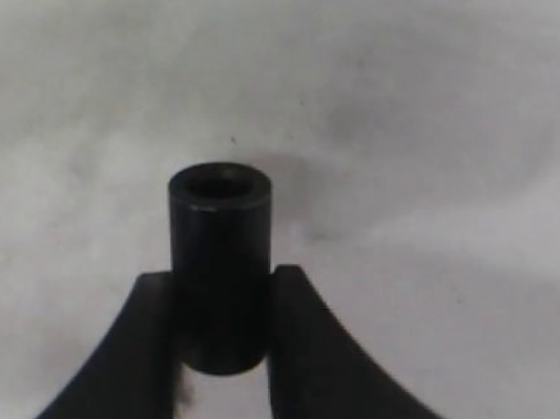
Let's figure out how wide the black sleeve at (x=219, y=260) is. Reply in plain English. About 0.017 meters across.
What's the real length of the black sleeve at (x=219, y=260), longest dimension? Reply in plain English. 0.037 meters, roughly.
Along the viewing direction, how far away is the black sleeve at (x=219, y=260)? Reply in plain English. Somewhere near 0.103 meters.
